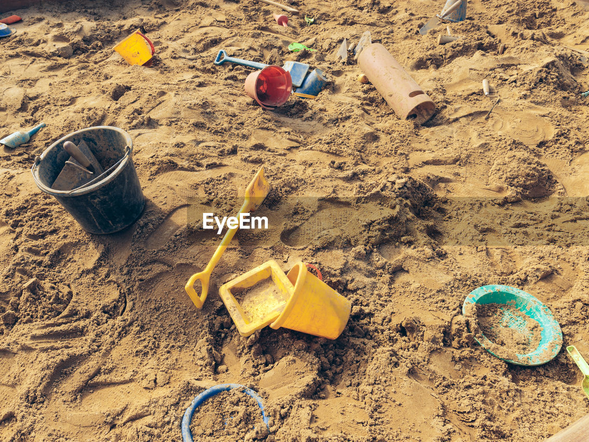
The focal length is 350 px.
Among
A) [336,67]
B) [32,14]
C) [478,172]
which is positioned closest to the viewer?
[478,172]

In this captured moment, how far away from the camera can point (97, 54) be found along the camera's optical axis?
14.9 feet

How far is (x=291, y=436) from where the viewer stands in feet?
5.28

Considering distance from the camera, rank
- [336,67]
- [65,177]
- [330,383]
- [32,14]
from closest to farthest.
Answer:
1. [330,383]
2. [65,177]
3. [336,67]
4. [32,14]

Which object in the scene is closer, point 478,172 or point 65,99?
point 478,172

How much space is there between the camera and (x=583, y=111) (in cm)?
374

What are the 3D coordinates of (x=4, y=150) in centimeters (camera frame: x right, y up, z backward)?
(-271, 66, -320)

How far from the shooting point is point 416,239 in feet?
8.59

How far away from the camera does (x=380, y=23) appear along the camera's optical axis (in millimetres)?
5207

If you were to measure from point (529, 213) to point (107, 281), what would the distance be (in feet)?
10.7

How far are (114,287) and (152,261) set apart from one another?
286mm

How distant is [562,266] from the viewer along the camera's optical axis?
2518mm

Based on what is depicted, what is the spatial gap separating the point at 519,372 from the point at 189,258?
2.11 m

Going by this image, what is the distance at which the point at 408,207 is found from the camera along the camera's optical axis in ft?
9.13

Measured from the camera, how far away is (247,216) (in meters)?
2.62

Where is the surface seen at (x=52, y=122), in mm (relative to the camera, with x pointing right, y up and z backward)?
(-2460, 998, -3481)

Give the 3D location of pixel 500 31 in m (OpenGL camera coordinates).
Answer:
(2.79, 2.57, -4.79)

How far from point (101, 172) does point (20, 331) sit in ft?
3.78

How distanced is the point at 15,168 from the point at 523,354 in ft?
13.6

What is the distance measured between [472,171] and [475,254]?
38.2 inches

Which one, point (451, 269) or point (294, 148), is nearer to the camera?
point (451, 269)

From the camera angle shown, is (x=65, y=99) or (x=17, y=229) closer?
(x=17, y=229)

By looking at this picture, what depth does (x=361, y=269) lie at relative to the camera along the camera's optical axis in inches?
95.0
